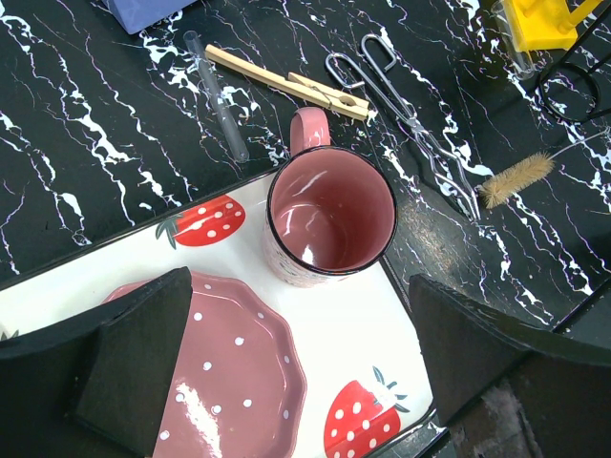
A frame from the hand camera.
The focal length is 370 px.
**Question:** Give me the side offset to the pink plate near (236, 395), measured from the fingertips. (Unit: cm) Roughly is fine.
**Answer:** Left by 6cm

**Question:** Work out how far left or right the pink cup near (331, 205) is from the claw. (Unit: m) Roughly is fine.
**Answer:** Right by 0.02m

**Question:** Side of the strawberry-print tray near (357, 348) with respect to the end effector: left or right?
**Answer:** Right

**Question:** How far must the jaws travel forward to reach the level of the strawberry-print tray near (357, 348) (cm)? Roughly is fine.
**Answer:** ~6cm

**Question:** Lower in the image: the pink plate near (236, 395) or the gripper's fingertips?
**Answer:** The pink plate near (236, 395)

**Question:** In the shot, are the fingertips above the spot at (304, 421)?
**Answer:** Yes

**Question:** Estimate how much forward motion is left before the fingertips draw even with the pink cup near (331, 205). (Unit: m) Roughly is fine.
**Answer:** ~0.15m

